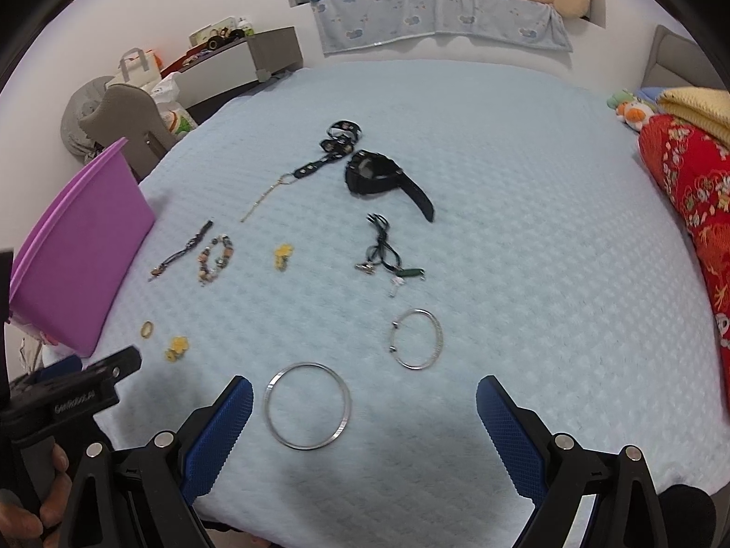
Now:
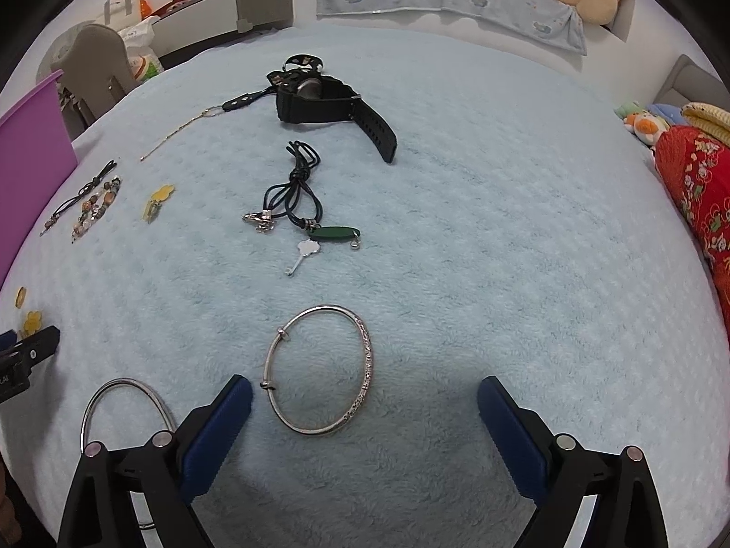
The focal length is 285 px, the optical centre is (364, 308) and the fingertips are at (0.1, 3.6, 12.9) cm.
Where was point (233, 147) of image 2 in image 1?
[325, 214]
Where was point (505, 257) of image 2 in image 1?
[502, 273]
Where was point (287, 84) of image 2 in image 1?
[353, 167]
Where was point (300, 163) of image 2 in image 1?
[381, 231]
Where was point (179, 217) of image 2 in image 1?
[308, 267]
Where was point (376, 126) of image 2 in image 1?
[418, 195]
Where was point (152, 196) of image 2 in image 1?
[275, 252]
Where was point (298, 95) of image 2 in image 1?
[361, 174]
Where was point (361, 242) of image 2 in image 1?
[425, 276]
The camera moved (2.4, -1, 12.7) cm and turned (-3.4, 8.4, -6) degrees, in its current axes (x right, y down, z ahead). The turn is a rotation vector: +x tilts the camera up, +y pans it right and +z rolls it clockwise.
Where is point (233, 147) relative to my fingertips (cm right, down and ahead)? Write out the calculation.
Match in image 1: (325, 214)
Lens distortion: too large to triangulate
Depth: about 18.4 cm
Right of the camera: about -10.5 cm
Down from the camera: about -13.0 cm
From the fingertips = (right, down, depth) - fingertips = (-10.5, -13.0, 18.4) - (0.1, 3.6, 12.9) = (-10.6, -16.6, 5.5) cm
Between the fingers? no
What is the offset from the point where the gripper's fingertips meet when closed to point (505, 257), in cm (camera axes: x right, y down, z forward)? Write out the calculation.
Match in image 1: (502, 273)
Lens distortion: too large to triangulate
Depth: about 13.8 cm
Right of the camera: about 7.6 cm
Down from the camera: about -2.8 cm
From the fingertips = (right, down, depth) - fingertips = (7.6, -2.8, 13.8) - (0.1, 3.6, 12.9) = (7.5, -6.4, 0.9) cm
Between the fingers? no
